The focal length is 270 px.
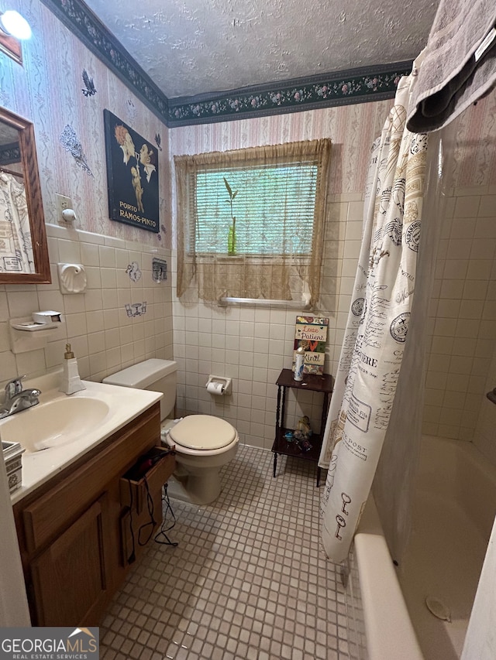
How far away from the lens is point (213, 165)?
5.86 feet

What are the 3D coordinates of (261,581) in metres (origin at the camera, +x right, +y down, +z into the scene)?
(0.06, 1.11, 1.17)

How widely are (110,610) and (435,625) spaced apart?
1.24m

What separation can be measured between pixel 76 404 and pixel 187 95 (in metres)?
2.00

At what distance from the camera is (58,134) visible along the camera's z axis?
1.15m

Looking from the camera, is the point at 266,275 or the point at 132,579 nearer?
the point at 132,579

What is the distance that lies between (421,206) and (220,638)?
1.68m

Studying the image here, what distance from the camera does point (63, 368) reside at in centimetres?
118

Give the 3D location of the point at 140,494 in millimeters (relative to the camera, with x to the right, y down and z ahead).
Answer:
(-413, 635, 1024)

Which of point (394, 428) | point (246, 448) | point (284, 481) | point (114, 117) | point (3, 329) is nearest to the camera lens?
point (3, 329)

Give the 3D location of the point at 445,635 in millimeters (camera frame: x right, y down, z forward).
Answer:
(708, 1099, 956)

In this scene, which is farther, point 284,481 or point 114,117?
point 284,481

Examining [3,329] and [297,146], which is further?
[297,146]

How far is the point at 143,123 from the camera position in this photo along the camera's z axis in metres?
1.62

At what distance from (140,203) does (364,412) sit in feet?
5.47

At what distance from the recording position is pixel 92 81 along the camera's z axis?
1.28m

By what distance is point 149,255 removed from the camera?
1.77m

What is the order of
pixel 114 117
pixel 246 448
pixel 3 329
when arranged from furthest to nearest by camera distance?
1. pixel 246 448
2. pixel 114 117
3. pixel 3 329

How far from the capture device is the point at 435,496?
1517mm

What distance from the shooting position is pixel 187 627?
3.31 ft

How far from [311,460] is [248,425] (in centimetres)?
55

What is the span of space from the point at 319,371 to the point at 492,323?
3.25 feet

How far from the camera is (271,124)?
1.70m
